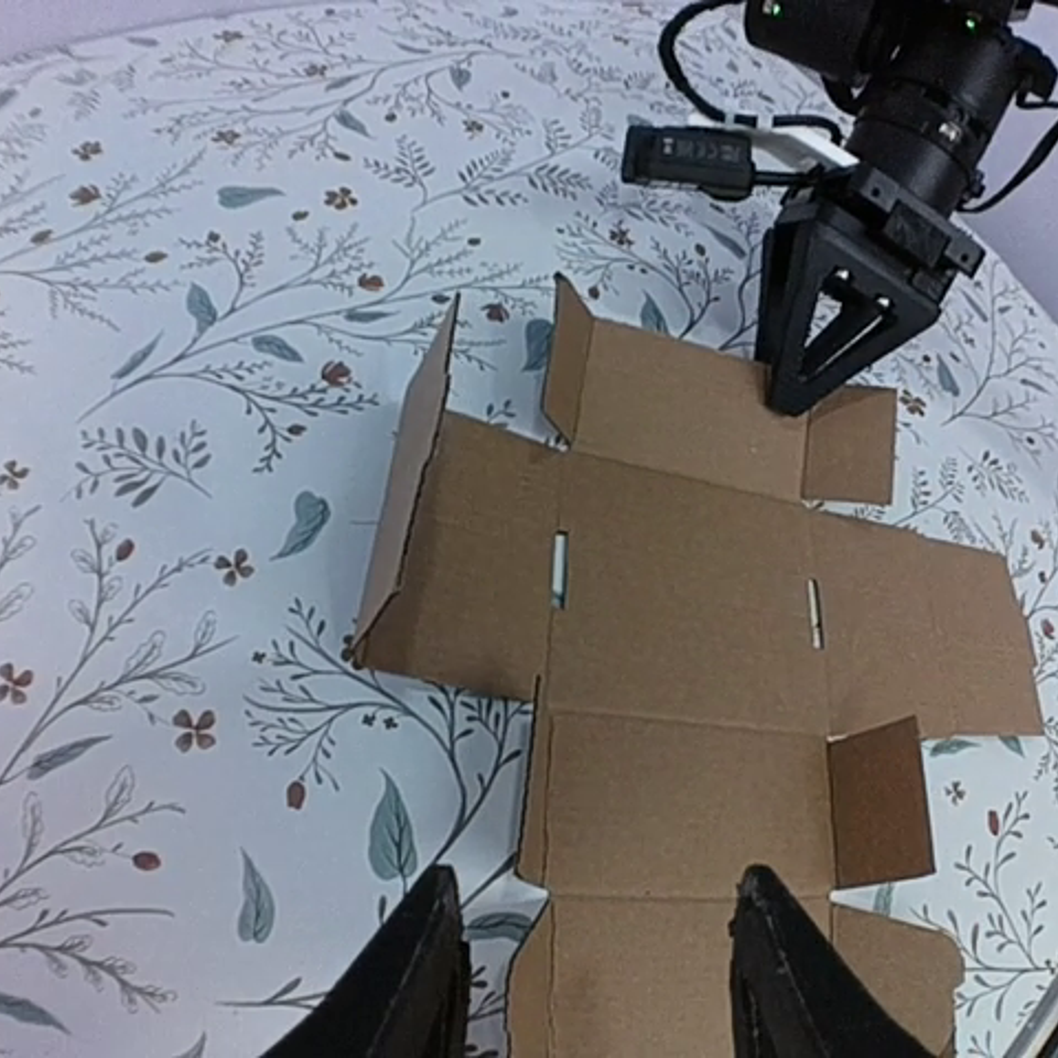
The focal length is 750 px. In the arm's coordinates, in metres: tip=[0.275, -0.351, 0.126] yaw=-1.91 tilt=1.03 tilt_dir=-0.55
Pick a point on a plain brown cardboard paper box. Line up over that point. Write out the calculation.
Plain brown cardboard paper box: at (719, 732)
Going straight down, the gripper lands at: (453, 918)
Offset right in the picture ≈ 0.087 m
Offset up in the picture ≈ 0.066 m
Picture right, in the arm's axes = (cos(yaw), sin(yaw)) = (cos(-1.91), sin(-1.91)) = (-0.333, -0.943)
Picture up, in the arm's axes = (-sin(yaw), cos(yaw)) = (0.943, -0.333)
Move = offset right × picture right + offset up × picture up = 0.087 × (-0.333, -0.943) + 0.066 × (0.943, -0.333) = (0.033, -0.104) m
New position = tip + move = (0.275, -0.351) + (0.033, -0.104) = (0.308, -0.455) m
Distance to move = √(0.033² + (-0.104)²) = 0.109 m
Already lined up (within 0.02 m)? 0.109 ≥ 0.02, so no
